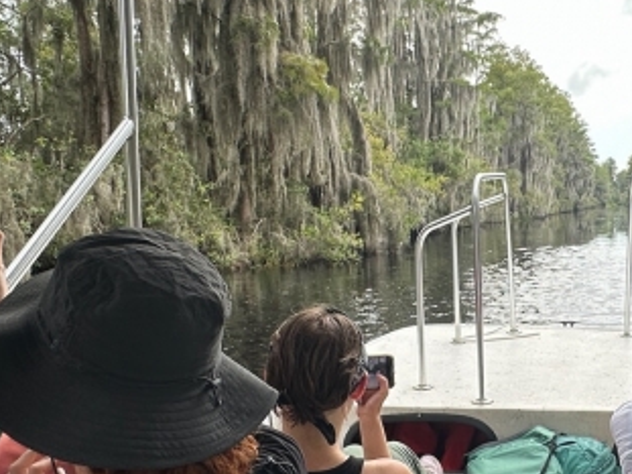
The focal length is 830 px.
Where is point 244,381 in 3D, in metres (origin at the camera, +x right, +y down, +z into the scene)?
(-0.09, 0.21, 1.24)

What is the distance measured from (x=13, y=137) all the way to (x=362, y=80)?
41.4 ft

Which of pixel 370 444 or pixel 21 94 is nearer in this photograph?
pixel 370 444

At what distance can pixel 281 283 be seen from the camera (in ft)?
72.2

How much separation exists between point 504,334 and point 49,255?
17226 millimetres

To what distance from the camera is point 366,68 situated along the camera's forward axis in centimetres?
2849

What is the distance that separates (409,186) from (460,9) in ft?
50.9

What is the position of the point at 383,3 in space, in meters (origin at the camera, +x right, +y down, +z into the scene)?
(2.28, -7.33, 26.83)

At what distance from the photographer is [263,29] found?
1904 cm

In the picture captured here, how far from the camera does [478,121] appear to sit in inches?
1830

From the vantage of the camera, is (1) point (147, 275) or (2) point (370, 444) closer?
(1) point (147, 275)

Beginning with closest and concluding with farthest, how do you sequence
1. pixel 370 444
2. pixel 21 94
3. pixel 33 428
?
pixel 33 428, pixel 370 444, pixel 21 94

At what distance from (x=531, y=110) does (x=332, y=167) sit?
39.7m

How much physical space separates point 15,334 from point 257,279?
2163 centimetres

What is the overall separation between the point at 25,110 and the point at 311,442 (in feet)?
62.8

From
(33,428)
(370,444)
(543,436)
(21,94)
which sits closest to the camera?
(33,428)

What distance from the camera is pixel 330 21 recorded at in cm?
2463

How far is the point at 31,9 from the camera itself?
19103 mm

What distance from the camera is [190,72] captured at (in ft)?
66.2

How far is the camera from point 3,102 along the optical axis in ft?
64.3

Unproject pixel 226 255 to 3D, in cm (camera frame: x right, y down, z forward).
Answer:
(-202, 49, 2208)

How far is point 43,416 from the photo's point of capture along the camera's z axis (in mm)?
1093

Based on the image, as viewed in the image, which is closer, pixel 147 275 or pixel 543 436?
pixel 147 275
